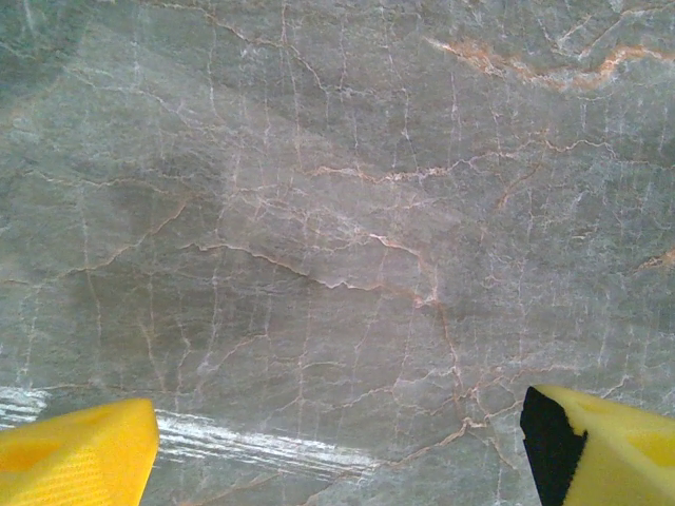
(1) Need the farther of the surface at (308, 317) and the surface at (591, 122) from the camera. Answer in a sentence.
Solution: In this photo, of the surface at (308, 317) and the surface at (591, 122), the more distant one is the surface at (591, 122).
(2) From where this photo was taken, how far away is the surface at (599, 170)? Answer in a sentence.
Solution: The z-distance from the camera to the surface at (599, 170) is 20.0 cm.
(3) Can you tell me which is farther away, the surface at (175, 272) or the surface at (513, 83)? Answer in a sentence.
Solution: Between the surface at (175, 272) and the surface at (513, 83), the one lying at greater depth is the surface at (513, 83).
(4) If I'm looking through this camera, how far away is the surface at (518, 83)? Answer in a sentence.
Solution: The camera is separated from the surface at (518, 83) by 17.7 cm.
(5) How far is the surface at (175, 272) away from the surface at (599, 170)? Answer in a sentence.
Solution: The Euclidean distance from the surface at (175, 272) to the surface at (599, 170) measures 19.8 cm.
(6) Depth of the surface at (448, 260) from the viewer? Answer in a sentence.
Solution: From where the picture was taken, the surface at (448, 260) is about 17.7 cm away.
